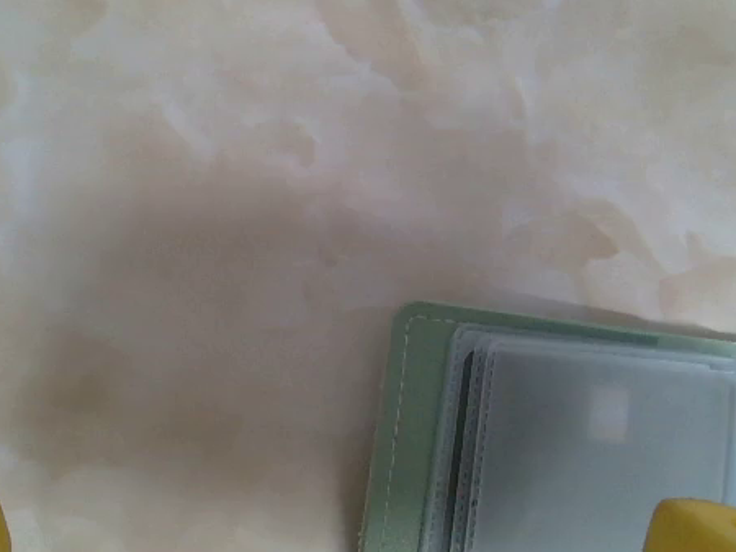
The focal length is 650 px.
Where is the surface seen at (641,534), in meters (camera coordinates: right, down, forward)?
(0.058, 0.055, 0.139)

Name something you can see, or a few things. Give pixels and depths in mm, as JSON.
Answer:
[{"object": "soft card holder", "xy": [578, 484], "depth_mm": 139}]

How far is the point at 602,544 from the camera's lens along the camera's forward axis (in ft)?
0.452

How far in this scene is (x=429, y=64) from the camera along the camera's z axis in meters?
0.143

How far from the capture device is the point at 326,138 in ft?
0.454

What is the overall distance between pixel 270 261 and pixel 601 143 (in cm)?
7.7

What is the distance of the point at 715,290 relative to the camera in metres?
0.147

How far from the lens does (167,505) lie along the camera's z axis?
0.417 feet

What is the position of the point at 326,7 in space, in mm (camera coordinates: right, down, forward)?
(-9, -58, 141)

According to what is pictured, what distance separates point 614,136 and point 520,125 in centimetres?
2.1

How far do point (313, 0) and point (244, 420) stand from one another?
0.299ft

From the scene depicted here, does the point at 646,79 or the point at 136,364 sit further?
the point at 646,79

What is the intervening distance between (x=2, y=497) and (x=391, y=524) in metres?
0.079

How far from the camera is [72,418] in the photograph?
0.126 meters

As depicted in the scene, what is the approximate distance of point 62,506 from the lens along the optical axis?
0.124 metres

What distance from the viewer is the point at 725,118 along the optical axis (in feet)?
0.495
